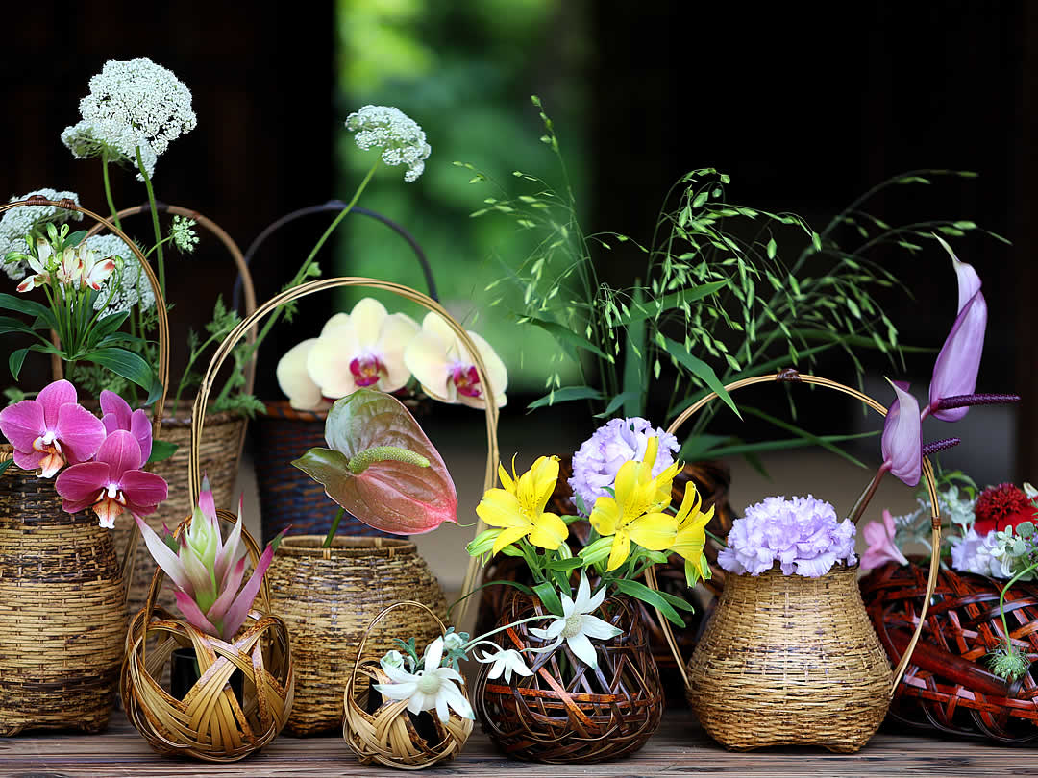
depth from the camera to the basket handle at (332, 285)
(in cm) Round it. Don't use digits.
One hundred centimetres.
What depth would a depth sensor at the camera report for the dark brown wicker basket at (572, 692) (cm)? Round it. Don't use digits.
Ninety-two centimetres.
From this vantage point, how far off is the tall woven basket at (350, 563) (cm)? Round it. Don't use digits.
Ninety-eight centimetres.
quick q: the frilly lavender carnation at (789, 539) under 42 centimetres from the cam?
No.
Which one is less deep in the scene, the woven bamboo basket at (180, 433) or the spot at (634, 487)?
The spot at (634, 487).
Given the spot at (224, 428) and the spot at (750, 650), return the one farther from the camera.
The spot at (224, 428).
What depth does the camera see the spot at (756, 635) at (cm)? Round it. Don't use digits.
Ninety-six centimetres.
